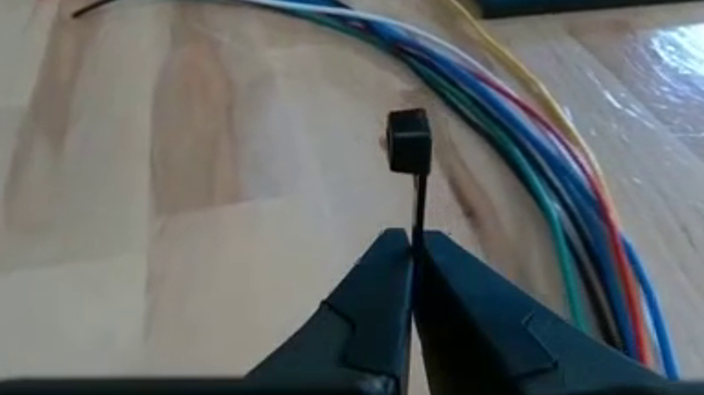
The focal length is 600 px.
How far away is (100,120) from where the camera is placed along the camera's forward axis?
209 mm

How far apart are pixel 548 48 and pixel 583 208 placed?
9.8 cm

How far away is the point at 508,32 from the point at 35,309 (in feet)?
0.681

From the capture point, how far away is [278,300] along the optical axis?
155mm

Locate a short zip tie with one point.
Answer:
[412, 164]

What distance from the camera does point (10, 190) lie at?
7.26 inches

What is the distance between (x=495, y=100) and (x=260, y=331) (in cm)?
12.2

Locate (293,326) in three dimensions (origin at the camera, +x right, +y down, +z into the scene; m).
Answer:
(-0.014, 0.031, 0.150)

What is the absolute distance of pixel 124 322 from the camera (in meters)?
0.150

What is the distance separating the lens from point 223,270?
0.531ft

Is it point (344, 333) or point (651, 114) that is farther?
point (651, 114)

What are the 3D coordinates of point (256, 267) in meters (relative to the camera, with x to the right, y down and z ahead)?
(-0.026, 0.018, 0.163)

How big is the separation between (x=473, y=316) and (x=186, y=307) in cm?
9.9

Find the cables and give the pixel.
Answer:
(543, 162)

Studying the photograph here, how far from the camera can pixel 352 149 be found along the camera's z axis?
0.653 feet

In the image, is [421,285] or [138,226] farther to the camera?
[138,226]

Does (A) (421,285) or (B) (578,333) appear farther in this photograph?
(A) (421,285)

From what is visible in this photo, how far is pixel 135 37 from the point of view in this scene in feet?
0.826

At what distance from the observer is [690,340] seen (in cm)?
14.6
